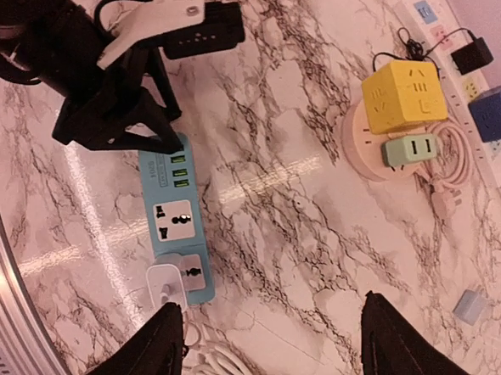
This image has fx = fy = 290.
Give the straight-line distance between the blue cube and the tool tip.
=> 14.3 inches in a straight line.
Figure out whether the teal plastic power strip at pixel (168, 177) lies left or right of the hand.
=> I'd say left.
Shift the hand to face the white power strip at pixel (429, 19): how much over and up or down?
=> Move the gripper 8.9 inches right and 5.2 inches up.
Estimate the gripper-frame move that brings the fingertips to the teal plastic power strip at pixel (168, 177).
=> Measured from the fingertips in the end effector's frame, the teal plastic power strip at pixel (168, 177) lies 3.4 inches left, 1.1 inches down and 6.3 inches forward.
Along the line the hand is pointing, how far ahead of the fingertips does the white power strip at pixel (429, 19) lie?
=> 12.5 inches in the pointing direction.
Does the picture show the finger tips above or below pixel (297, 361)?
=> The finger tips appear above pixel (297, 361) in the picture.
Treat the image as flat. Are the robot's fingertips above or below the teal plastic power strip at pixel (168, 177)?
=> In the image, the robot's fingertips are below the teal plastic power strip at pixel (168, 177).
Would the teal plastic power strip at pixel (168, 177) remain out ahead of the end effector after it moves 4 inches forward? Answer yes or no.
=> Yes.
